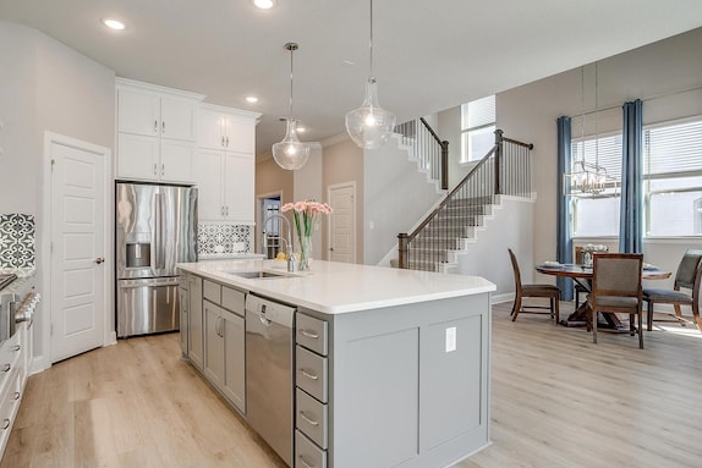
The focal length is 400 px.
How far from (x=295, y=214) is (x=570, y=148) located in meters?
5.83

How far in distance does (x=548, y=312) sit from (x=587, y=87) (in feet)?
12.6

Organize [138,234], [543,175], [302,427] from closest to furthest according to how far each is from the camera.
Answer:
[302,427] < [138,234] < [543,175]

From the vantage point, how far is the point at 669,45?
5872mm

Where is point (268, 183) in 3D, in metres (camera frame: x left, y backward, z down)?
(1.86, -8.99, -1.12)

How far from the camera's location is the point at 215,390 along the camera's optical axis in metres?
2.99

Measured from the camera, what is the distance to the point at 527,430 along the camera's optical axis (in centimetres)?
240

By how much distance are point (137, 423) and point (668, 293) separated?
5535 mm

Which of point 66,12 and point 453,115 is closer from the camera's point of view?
point 66,12

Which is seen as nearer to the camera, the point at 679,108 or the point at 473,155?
the point at 679,108

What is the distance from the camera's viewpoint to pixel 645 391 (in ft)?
9.79

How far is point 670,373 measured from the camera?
11.1 feet

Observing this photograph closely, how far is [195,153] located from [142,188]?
34.1 inches

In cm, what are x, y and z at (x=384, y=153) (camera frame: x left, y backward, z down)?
(-60, -715, -144)

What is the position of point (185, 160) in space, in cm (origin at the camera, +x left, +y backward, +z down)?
(208, -503, -92)

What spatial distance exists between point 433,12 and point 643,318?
5.26 meters

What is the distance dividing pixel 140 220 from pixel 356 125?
291 cm

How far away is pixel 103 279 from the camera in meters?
4.20

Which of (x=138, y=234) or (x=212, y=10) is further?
(x=138, y=234)

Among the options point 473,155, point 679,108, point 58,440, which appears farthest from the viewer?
point 473,155

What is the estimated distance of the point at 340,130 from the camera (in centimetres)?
694

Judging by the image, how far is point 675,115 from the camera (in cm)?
574

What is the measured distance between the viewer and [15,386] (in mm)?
2284
